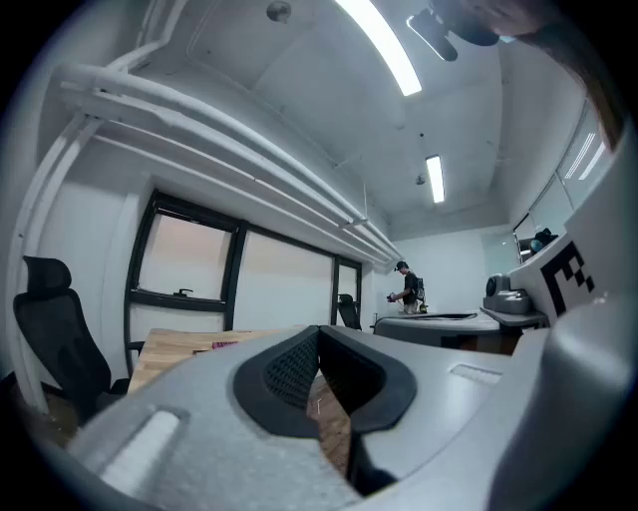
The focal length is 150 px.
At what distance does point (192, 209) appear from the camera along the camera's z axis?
3.742 feet

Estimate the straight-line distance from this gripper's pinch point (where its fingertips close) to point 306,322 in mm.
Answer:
2221

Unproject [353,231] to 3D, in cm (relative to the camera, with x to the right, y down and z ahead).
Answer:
(49.7, -32.9, 217.1)

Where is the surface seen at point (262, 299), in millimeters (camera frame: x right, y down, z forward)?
(-660, 541, 1643)

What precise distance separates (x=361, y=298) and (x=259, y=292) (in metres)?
2.33

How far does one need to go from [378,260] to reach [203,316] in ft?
11.45

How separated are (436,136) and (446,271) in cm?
289.4

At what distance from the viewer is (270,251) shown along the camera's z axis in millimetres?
1810

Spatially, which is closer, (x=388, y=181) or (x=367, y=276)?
(x=388, y=181)

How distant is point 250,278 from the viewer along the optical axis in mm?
1569

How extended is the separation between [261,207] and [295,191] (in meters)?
0.39

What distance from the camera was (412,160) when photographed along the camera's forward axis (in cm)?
218.6

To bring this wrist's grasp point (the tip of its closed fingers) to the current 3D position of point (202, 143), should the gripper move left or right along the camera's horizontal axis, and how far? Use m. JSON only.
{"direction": "left", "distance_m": 0.804}

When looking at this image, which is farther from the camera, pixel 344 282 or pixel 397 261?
pixel 397 261

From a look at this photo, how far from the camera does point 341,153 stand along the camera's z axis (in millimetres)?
2233

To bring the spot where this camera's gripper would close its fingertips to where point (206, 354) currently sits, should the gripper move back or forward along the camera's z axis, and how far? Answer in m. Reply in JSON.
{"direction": "back", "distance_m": 0.051}

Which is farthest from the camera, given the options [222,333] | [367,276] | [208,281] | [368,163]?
[367,276]

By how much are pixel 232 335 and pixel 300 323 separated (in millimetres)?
1194

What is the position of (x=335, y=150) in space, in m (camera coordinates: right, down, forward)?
(0.259, -1.694, 2.182)

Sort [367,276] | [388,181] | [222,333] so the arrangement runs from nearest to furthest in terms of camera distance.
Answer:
[222,333], [388,181], [367,276]

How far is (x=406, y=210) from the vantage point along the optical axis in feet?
12.12

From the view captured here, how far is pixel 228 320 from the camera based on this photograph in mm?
1248

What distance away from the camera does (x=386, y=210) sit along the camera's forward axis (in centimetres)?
379.7

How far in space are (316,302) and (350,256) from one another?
1.11 metres

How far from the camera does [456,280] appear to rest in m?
2.77

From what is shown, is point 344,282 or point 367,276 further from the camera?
point 367,276

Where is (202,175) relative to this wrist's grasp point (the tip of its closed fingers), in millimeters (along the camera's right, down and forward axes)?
(-991, -713, 885)
